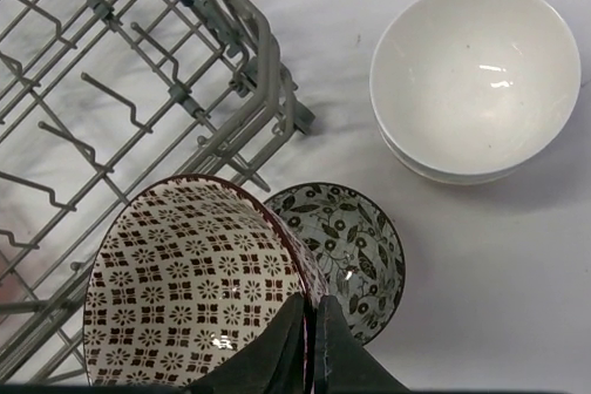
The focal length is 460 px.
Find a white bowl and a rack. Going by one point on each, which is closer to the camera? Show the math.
White bowl: at (475, 75), depth ≈ 30.5 cm
Rack: at (102, 83), depth ≈ 40.4 cm
Comparison: 30.5 < 40.4
Answer: white bowl
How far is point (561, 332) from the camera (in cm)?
33.1
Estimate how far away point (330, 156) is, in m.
0.37
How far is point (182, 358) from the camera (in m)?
0.20
